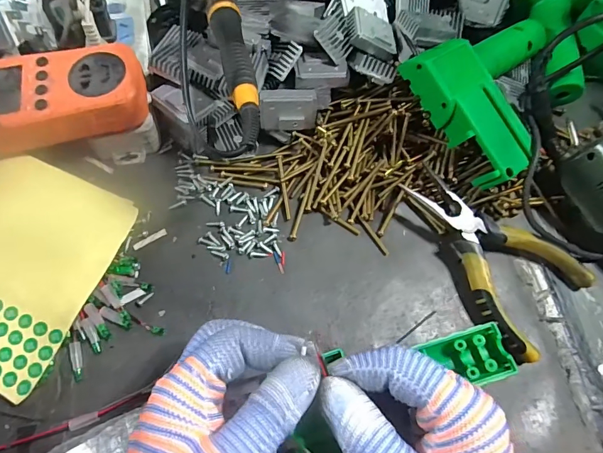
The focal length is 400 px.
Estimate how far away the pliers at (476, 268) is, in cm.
30.5
